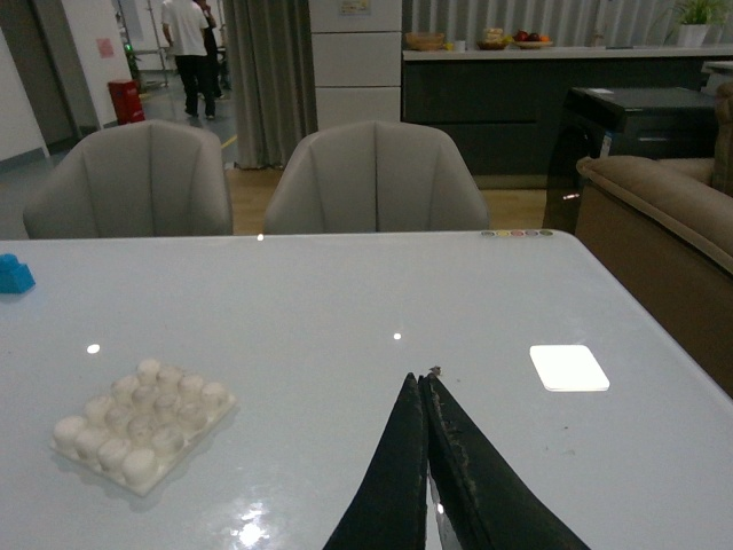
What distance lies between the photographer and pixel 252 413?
1.599ft

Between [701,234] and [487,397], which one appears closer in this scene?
[487,397]

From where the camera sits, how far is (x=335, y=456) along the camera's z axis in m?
0.44

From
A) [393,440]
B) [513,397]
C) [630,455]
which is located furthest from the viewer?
[513,397]

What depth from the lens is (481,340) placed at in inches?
23.41

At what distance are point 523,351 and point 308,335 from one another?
0.28m

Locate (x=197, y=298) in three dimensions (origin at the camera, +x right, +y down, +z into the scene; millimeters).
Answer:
(-257, 27, 692)

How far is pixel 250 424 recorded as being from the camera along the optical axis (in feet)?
1.55

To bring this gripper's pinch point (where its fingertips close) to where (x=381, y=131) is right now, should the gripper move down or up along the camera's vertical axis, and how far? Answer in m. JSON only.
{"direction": "up", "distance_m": 0.340}

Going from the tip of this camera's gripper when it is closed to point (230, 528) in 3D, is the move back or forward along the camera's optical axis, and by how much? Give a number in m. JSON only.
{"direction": "forward", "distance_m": 0.276}

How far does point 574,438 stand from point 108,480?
1.472ft

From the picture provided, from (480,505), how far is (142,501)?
430 mm

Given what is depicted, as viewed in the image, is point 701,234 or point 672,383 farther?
point 701,234

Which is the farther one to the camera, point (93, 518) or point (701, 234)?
point (701, 234)

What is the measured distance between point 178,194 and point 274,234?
236mm

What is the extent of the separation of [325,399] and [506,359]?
228 millimetres

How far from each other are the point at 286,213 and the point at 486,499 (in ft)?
2.96

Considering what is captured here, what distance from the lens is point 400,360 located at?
564mm

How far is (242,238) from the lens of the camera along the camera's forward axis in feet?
2.86

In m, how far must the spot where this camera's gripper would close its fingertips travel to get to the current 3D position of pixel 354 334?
0.51

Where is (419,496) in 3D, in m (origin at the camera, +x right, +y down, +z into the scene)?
(0.008, 0.031, 0.066)

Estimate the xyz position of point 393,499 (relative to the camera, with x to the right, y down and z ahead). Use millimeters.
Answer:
(4, 31, 65)

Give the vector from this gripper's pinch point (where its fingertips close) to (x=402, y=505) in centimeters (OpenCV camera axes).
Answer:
(-0.3, 0.9, -3.7)

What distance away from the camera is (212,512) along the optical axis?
0.39m

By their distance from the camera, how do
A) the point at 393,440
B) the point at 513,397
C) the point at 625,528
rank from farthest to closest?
1. the point at 513,397
2. the point at 625,528
3. the point at 393,440

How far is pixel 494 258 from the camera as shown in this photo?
2.579 ft

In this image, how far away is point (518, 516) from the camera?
6.2 centimetres
